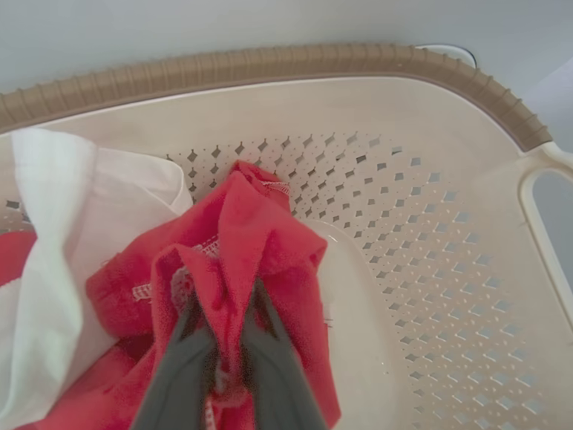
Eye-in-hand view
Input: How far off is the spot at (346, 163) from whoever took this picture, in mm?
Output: About 191 millimetres.
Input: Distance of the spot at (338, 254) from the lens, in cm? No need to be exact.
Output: About 24 centimetres.
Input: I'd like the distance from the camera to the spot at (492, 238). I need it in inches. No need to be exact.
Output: About 6 inches.
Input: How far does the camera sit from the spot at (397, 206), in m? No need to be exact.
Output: About 0.19 metres.
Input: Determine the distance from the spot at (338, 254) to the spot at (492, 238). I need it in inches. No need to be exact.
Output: About 4 inches.
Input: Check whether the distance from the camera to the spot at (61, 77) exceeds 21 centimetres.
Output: No.
